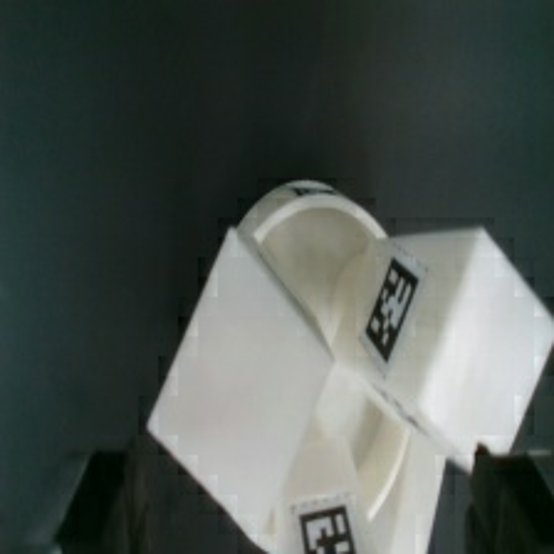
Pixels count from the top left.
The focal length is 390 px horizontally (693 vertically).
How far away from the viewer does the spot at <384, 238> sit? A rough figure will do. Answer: 17 centimeters
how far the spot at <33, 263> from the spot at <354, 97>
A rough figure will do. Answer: 16 centimeters
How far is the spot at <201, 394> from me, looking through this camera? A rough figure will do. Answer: 10 centimeters
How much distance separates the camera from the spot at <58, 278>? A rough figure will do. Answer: 19 centimeters
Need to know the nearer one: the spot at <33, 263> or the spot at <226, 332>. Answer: the spot at <226, 332>
